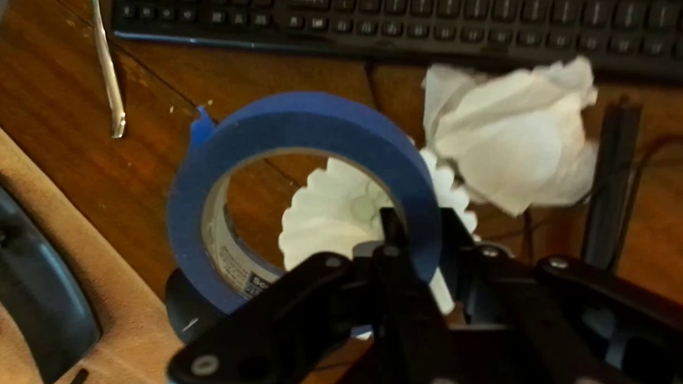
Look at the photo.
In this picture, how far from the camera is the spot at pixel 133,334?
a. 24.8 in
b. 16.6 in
b.
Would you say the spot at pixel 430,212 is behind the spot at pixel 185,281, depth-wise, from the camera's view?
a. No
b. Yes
a.
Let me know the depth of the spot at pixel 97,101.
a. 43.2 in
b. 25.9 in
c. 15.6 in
c.
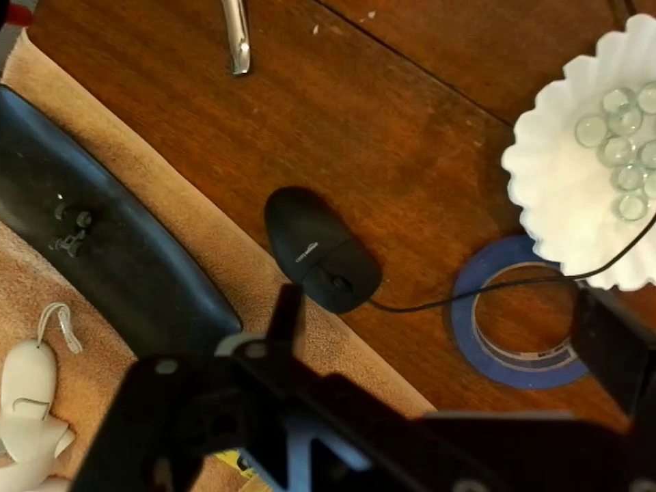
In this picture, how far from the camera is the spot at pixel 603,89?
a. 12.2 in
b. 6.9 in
a.
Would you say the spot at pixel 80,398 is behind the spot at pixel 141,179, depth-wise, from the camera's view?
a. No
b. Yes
b.
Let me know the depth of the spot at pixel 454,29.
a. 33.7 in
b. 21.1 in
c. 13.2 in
c.
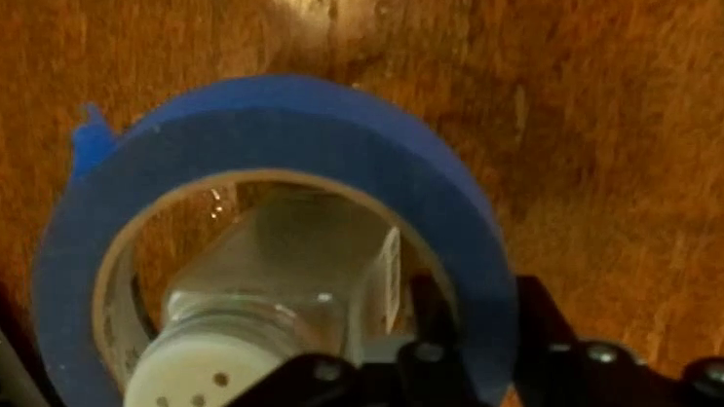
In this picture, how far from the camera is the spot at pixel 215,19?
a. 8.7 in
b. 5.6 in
a.
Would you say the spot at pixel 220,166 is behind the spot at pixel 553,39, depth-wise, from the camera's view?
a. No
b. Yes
a.
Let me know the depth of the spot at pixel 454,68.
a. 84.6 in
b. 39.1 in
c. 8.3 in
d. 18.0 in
c.
